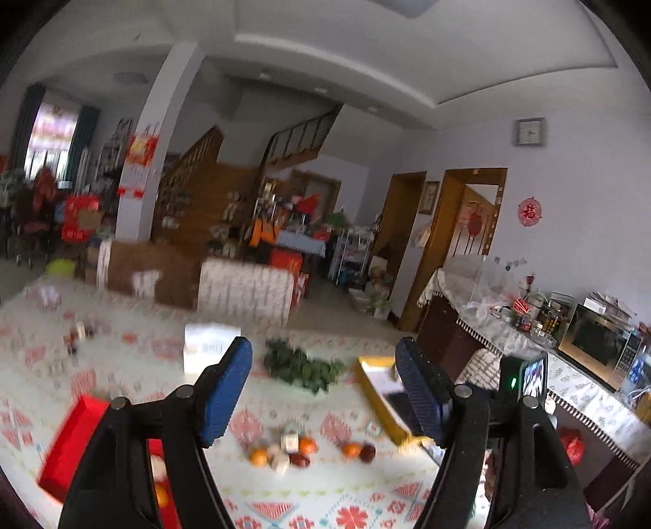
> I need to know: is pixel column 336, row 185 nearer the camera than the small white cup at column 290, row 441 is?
No
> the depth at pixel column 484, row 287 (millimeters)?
1528 mm
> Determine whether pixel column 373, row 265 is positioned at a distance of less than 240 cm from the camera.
No
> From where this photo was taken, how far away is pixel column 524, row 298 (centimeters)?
136.9 cm
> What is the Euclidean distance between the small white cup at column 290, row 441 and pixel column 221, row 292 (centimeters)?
73.4 cm
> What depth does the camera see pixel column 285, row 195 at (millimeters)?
3338 mm
